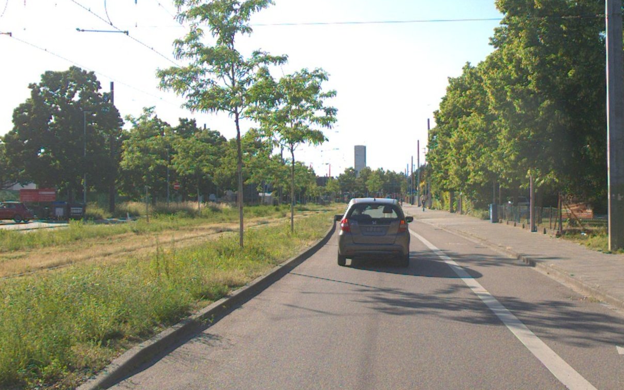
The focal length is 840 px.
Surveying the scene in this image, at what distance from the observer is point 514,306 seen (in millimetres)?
12459

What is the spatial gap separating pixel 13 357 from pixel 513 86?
84.5 ft

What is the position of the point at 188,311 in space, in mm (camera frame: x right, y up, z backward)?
(-1471, -1334, -10212)

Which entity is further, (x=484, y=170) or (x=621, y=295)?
(x=484, y=170)

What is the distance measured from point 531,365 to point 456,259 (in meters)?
13.7

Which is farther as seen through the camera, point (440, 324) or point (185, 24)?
point (185, 24)

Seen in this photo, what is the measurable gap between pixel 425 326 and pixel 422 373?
9.42 ft

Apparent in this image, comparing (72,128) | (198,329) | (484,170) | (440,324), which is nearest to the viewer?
(198,329)

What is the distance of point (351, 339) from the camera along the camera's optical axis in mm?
9547

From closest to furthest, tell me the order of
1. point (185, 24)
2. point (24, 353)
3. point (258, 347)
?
point (24, 353) < point (258, 347) < point (185, 24)

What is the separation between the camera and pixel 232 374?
7560 millimetres

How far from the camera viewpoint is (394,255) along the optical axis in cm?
1796

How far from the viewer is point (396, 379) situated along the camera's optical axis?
7.30 metres

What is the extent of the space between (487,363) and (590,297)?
6.62m

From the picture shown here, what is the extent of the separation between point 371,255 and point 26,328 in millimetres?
10988

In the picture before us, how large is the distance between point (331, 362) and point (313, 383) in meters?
0.94

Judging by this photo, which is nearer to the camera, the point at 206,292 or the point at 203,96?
the point at 206,292

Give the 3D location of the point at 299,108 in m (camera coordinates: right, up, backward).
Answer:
(-0.43, 2.85, -29.18)

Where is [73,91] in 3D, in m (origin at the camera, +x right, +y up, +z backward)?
(-20.37, 8.46, -74.02)

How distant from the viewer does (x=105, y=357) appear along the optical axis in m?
7.64

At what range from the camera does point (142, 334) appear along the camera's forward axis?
8.79 metres

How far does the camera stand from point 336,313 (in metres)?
11.6

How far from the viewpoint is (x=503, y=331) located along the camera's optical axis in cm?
1007
